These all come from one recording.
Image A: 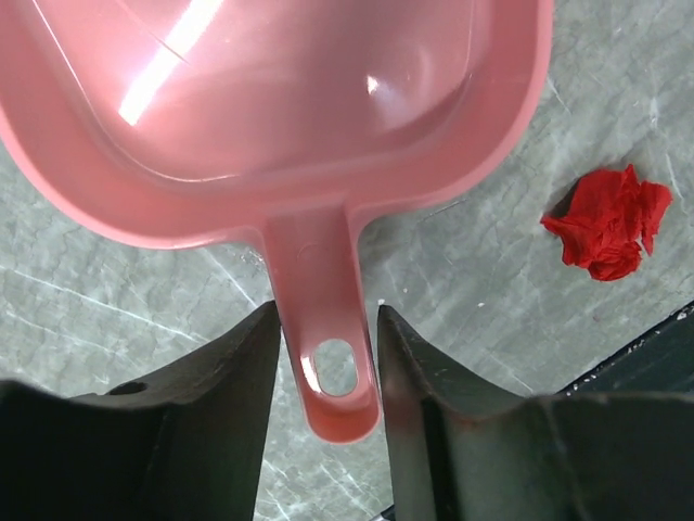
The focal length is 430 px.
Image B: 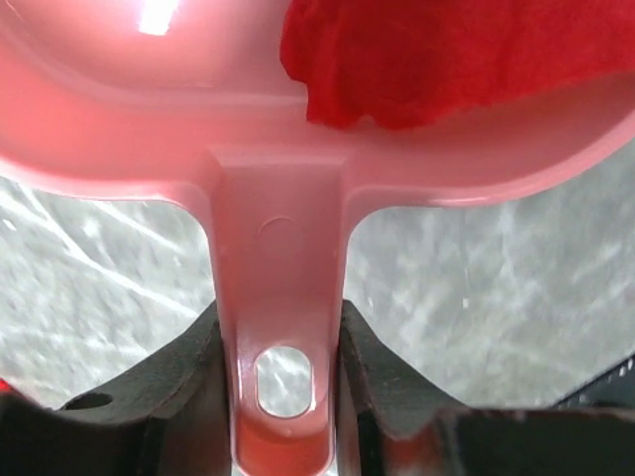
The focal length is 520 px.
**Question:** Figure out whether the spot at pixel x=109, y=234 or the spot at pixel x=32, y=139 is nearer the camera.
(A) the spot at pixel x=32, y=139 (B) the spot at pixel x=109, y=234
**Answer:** (A)

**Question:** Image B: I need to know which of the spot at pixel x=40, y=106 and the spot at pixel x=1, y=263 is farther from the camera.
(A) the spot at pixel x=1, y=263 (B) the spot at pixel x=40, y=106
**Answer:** (A)

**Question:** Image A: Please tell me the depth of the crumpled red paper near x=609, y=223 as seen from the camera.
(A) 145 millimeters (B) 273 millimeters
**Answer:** (A)

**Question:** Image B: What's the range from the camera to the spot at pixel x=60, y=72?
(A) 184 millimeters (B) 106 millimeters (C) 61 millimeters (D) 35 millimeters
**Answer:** (B)

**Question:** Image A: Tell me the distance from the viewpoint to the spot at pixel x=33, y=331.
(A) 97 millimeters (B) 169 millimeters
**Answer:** (B)

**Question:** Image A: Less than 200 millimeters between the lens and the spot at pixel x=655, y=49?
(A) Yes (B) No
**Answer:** (A)

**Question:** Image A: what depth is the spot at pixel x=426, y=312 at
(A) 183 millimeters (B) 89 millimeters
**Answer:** (A)

